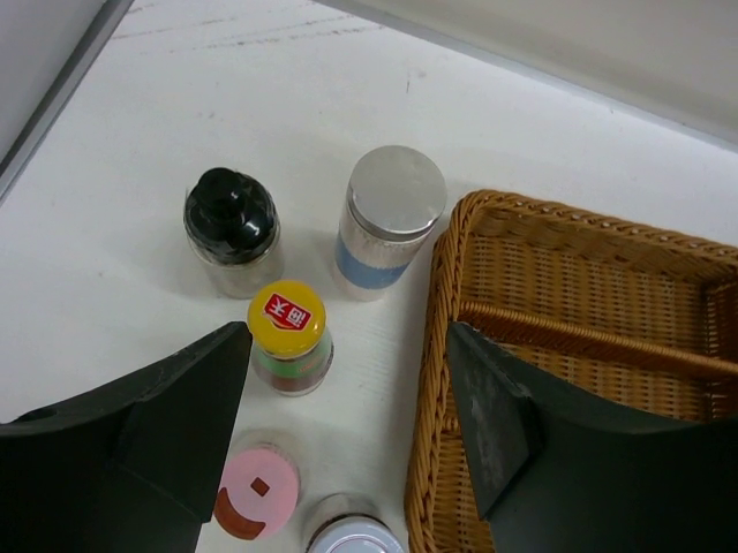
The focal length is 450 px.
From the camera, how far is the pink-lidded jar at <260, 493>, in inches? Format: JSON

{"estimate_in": 9.6}

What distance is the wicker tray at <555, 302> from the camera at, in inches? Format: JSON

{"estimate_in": 16.1}

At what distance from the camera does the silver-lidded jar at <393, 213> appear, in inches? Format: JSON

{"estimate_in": 10.1}

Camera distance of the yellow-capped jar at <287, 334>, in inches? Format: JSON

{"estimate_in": 8.6}

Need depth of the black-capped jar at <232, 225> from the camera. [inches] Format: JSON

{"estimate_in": 10.8}

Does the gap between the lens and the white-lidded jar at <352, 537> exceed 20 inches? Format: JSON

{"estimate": false}

